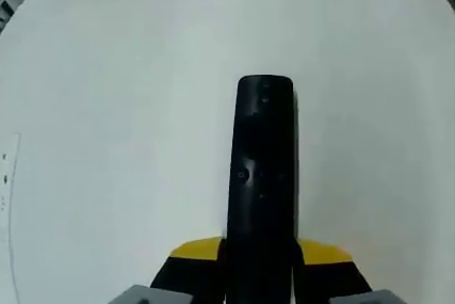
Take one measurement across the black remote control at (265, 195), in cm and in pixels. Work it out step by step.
Real span ≈ 3.9 cm
Endpoints: (228, 194), (297, 197)
Apparent span = √((297 - 228)² + (197 - 194)²) = 69 px
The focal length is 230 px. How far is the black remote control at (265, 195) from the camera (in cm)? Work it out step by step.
Depth = focal length · real span / apparent span = 230 · 3.9 / 69 = 13.0 cm
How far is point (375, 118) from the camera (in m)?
0.157
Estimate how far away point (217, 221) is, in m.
0.133
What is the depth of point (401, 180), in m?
0.140
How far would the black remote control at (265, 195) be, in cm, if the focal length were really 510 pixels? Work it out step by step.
Depth = focal length · real span / apparent span = 510 · 3.9 / 69 = 28.8 cm
